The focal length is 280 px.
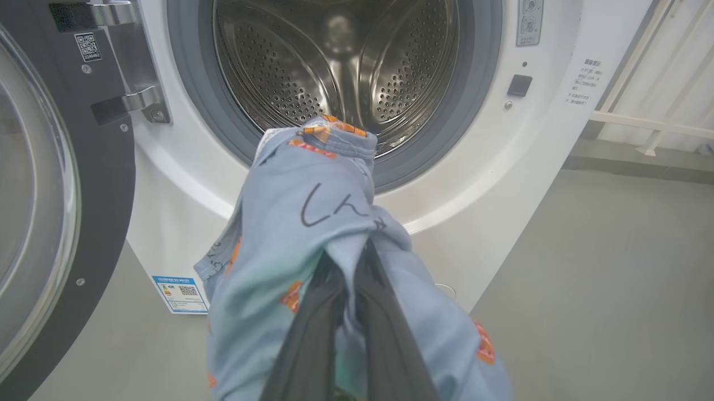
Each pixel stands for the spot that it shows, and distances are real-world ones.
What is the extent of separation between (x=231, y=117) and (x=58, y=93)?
0.468ft

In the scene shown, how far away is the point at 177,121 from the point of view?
0.30 meters

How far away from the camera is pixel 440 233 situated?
0.41 m

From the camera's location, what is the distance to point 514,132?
1.098ft

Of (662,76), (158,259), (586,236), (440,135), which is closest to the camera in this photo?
(440,135)

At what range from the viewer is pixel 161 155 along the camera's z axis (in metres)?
0.32

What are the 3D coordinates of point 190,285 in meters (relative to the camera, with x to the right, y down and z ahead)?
(-0.271, 0.139, 0.449)

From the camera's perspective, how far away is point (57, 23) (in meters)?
0.20

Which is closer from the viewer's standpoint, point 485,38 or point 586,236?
point 485,38

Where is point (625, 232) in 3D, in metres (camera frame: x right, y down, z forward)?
(0.882, 0.107, 0.887)

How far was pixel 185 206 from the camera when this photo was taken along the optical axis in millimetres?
355

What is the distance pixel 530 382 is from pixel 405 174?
1.487ft

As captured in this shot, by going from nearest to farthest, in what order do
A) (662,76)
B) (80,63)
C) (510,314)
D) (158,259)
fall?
1. (80,63)
2. (158,259)
3. (510,314)
4. (662,76)

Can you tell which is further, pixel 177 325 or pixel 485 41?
pixel 177 325

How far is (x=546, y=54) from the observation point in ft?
0.93

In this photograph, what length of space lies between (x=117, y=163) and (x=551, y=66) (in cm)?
44.8

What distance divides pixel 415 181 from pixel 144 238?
0.39 meters

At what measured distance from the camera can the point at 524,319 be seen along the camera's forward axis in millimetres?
595

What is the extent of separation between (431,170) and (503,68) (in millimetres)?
140

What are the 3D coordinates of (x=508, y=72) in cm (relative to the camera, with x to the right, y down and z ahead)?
(16.4, -13.9, 29.5)

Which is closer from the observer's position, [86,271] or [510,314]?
[86,271]

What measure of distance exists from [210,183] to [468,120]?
32.9 cm

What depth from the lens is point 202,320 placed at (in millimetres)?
518
